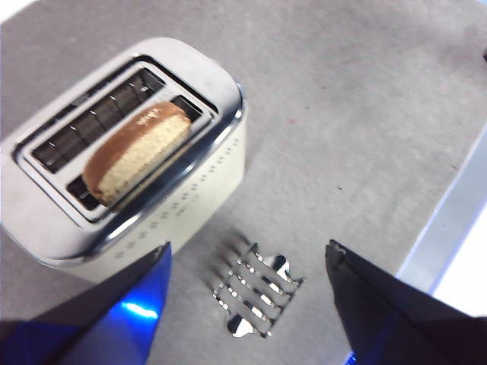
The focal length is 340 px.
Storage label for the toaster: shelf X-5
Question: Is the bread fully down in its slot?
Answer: No, it's sticking out

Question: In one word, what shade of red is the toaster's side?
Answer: Cream

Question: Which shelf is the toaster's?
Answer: The toaster goes on shelf X-5.

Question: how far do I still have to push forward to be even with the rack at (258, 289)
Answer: about 26.0 cm

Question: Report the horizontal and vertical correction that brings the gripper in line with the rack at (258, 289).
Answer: right: 1.2 cm, down: 21.7 cm

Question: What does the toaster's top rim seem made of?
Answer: Shiny metal

